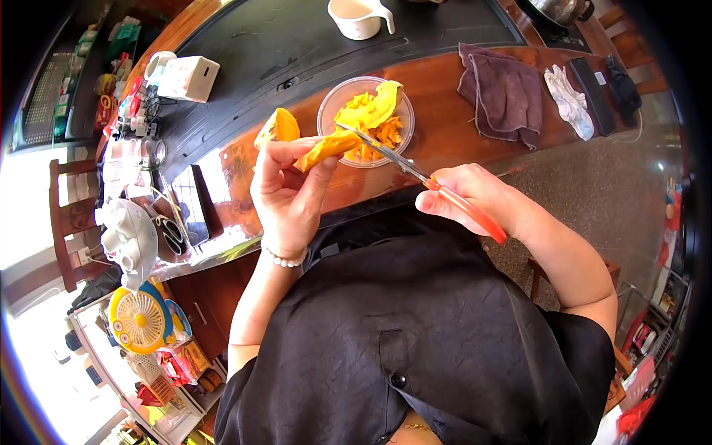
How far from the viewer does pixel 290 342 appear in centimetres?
20.4

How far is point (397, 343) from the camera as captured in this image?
169mm

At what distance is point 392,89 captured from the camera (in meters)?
0.214

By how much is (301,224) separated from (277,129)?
6.17 inches

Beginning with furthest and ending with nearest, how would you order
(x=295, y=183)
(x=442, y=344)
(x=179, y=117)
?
(x=179, y=117) → (x=295, y=183) → (x=442, y=344)

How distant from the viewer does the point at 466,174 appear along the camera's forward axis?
20.0cm

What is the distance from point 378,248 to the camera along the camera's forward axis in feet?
0.939

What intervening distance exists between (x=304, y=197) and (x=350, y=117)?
0.127 metres

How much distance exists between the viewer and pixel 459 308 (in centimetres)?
18.1

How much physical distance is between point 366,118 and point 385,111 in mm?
26

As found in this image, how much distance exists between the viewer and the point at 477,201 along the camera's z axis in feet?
0.603

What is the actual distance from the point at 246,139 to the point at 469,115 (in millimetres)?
360

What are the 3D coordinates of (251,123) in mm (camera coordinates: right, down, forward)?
(-169, -180, 343)

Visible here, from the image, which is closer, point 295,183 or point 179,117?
point 295,183

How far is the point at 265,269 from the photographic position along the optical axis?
250mm

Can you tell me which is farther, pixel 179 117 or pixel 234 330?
pixel 179 117

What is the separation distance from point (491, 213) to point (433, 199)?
0.191 feet

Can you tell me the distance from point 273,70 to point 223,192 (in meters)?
0.412

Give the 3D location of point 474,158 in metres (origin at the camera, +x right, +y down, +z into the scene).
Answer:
(0.179, -0.098, 0.279)

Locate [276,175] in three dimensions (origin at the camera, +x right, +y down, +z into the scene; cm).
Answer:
(-6.5, -4.7, 19.6)

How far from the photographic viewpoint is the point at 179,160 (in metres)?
0.402

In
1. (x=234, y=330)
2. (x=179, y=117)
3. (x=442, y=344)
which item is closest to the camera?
(x=442, y=344)
